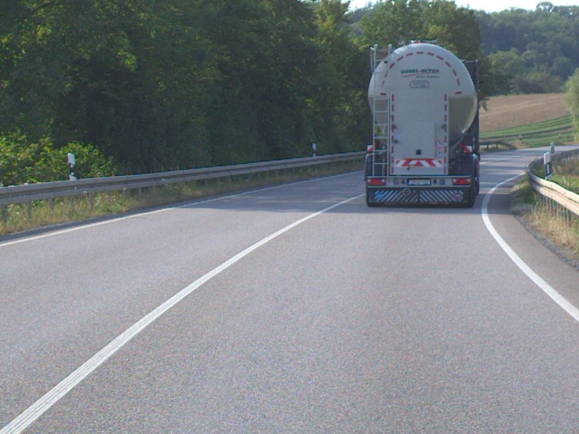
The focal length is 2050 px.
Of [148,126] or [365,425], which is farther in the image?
[148,126]

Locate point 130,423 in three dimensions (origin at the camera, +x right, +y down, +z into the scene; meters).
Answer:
(-0.82, 1.06, 10.62)

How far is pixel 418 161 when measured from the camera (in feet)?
152

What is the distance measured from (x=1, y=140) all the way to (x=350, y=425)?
160ft

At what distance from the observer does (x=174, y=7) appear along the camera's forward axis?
5646 cm

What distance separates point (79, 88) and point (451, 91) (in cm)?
1240

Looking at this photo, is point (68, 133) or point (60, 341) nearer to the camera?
point (60, 341)

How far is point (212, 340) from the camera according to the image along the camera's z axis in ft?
49.3

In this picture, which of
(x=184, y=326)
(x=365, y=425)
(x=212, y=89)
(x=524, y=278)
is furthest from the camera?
(x=212, y=89)

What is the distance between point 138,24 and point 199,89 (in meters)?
9.22

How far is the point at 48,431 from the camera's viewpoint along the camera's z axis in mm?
10417

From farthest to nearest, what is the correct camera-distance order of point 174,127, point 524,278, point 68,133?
point 174,127, point 68,133, point 524,278

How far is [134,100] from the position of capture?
64.7 metres

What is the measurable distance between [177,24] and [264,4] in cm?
988

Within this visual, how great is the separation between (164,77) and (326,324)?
50420 millimetres

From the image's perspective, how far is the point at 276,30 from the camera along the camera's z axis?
247 feet

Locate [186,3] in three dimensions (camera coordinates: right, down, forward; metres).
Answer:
(-3.47, -7.14, 68.89)

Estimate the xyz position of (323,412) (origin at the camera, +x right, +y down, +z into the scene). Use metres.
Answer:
(0.19, 1.05, 11.07)

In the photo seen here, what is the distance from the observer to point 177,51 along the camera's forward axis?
66.7 meters

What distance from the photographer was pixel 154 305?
18.0 metres

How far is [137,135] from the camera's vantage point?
63805 mm

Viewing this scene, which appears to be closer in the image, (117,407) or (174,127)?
(117,407)

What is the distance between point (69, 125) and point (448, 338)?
39841 millimetres
